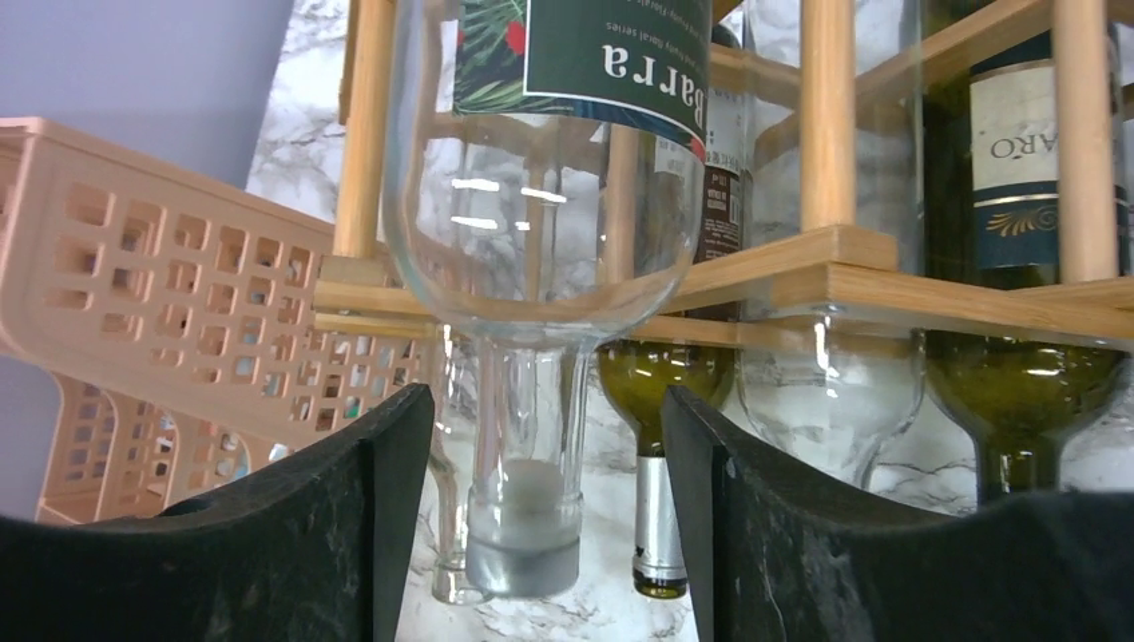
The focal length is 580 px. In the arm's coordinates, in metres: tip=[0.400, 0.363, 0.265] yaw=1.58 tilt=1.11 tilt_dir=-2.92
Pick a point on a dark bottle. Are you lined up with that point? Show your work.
Dark bottle: at (1022, 391)
Going straight down, the gripper lands at: (573, 401)
Error right in the picture ≈ 0.137 m
Error up in the picture ≈ 0.008 m
Picture right, in the arm's axes = (cos(yaw), sin(yaw)) = (cos(1.58), sin(1.58)) = (-0.009, 1.000)
Picture up, in the arm's axes = (-sin(yaw), cos(yaw)) = (-1.000, -0.009)
Move = error right · picture right + error up · picture up = 0.137 · (-0.009, 1.000) + 0.008 · (-1.000, -0.009) = (-0.009, 0.137) m
New position = tip + move = (0.400, 0.363) + (-0.009, 0.137) = (0.391, 0.500) m
Distance to move = √((-0.009)² + 0.137²) = 0.137 m
Lined up (within 0.02 m)? 0.137 ≥ 0.02, so no
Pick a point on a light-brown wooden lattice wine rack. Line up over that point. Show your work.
Light-brown wooden lattice wine rack: at (828, 266)
Going straight down, the gripper lands at: (573, 401)
Error right in the picture ≈ 0.068 m
Error up in the picture ≈ 0.027 m
Picture right, in the arm's axes = (cos(yaw), sin(yaw)) = (cos(1.58), sin(1.58)) = (-0.009, 1.000)
Picture up, in the arm's axes = (-sin(yaw), cos(yaw)) = (-1.000, -0.009)
Move = error right · picture right + error up · picture up = 0.068 · (-0.009, 1.000) + 0.027 · (-1.000, -0.009) = (-0.028, 0.068) m
New position = tip + move = (0.400, 0.363) + (-0.028, 0.068) = (0.372, 0.431) m
Distance to move = √((-0.028)² + 0.068²) = 0.074 m
Lined up before moving (within 0.02 m)? 0.074 ≥ 0.02, so no
